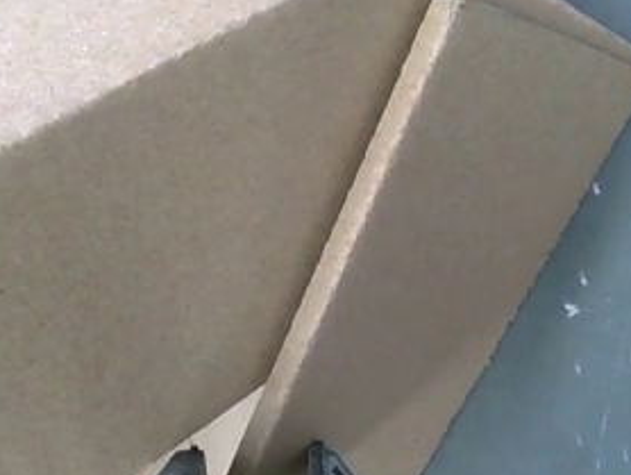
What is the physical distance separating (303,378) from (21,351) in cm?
4.6

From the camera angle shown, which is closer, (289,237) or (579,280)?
(289,237)

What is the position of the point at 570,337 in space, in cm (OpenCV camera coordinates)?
(4.7, 1.8, 16.3)

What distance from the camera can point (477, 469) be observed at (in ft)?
0.575

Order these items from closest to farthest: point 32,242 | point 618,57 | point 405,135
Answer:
1. point 32,242
2. point 405,135
3. point 618,57

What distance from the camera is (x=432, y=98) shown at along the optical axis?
0.119m

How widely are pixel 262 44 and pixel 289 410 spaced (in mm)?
57

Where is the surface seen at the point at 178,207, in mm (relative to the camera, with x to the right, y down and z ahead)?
(-16, -3, 107)

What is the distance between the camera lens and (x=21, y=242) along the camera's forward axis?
0.315 ft

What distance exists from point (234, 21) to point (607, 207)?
0.087 meters

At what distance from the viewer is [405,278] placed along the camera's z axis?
0.138 meters

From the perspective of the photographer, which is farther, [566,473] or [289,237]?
[566,473]

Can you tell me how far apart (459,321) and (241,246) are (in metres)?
0.055

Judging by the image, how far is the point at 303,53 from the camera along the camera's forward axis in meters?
0.108

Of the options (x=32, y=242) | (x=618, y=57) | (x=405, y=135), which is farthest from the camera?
(x=618, y=57)

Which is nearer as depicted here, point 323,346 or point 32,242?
point 32,242

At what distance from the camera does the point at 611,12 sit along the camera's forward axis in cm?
16.3

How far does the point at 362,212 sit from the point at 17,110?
0.160 ft

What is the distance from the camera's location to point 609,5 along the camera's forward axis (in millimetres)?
163

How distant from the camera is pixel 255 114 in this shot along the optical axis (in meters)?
0.108

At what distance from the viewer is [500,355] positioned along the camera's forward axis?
0.569 ft

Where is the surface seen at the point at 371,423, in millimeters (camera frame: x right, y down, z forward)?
(10, 33, 155)
